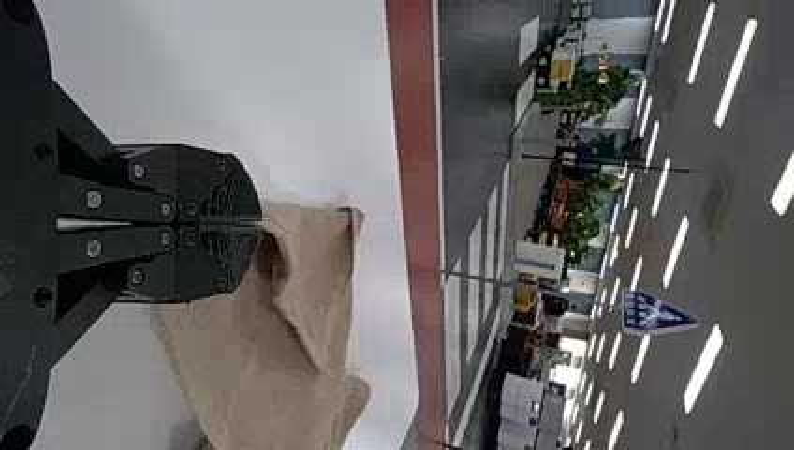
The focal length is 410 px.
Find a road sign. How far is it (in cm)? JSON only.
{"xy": [656, 312], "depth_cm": 301.2}
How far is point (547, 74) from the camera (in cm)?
830.2
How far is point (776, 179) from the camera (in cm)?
366.1
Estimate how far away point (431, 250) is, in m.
3.573
